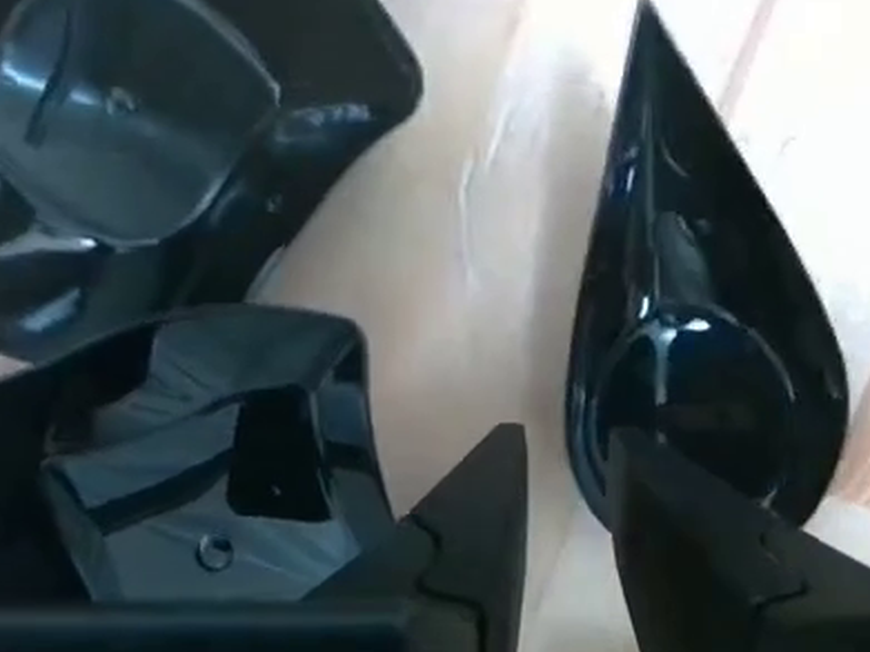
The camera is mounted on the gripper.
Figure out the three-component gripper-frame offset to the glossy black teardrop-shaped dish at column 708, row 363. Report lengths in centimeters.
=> Right: 2.4 cm, up: 0.8 cm, forward: 1.3 cm.
